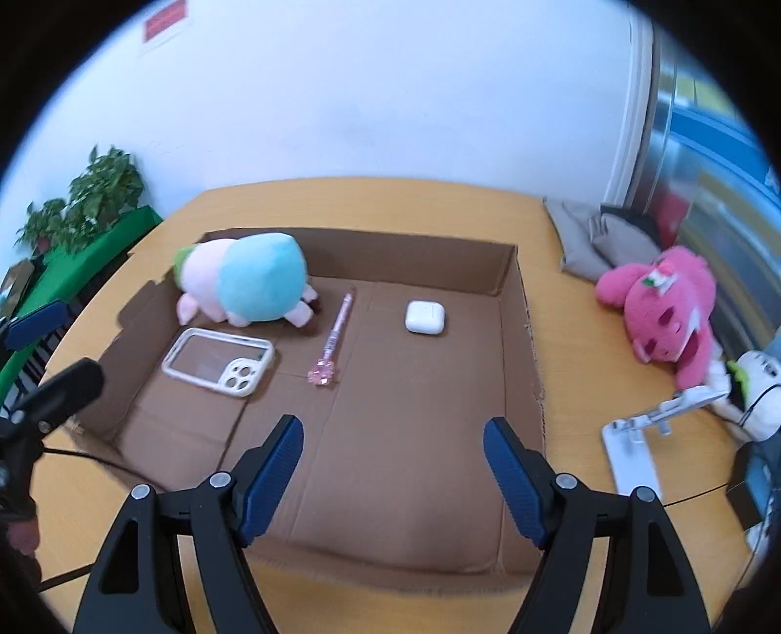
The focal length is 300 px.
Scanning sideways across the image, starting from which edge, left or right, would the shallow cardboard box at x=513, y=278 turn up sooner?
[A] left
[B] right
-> [B]
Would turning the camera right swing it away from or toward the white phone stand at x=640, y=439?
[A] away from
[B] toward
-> [B]
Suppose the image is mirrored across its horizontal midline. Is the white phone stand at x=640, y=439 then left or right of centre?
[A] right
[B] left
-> [A]
